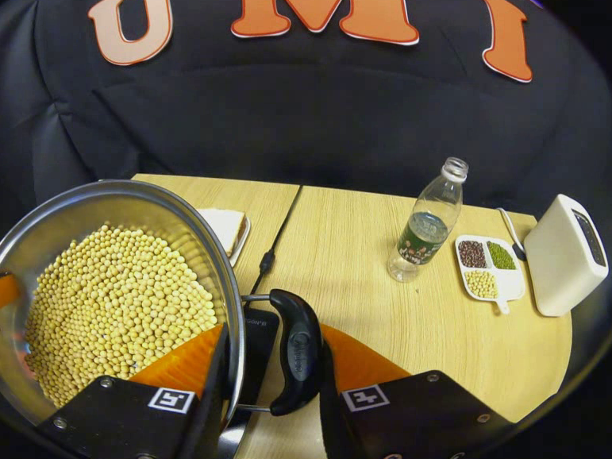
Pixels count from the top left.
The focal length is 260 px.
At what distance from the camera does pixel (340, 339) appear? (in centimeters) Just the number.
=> 12.5
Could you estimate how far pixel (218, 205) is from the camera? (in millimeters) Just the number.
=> 527
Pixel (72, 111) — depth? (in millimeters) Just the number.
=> 476
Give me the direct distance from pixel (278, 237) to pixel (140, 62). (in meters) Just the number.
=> 0.601
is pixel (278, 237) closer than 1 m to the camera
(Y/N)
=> Y
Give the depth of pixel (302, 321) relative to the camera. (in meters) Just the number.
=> 0.127
